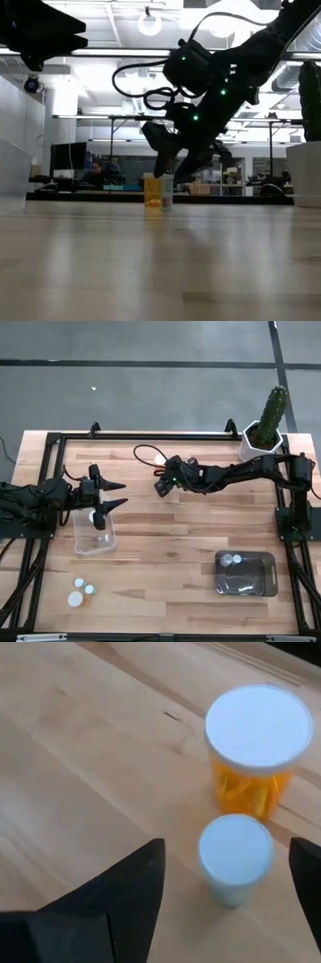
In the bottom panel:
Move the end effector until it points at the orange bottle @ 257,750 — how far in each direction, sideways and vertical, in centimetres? right 1.0 cm, up 3.3 cm
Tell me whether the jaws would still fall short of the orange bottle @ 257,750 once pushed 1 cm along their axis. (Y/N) Y
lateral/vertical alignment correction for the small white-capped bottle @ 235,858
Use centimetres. right 0.1 cm, down 0.6 cm
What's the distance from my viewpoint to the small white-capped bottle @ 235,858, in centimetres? 11.4 cm
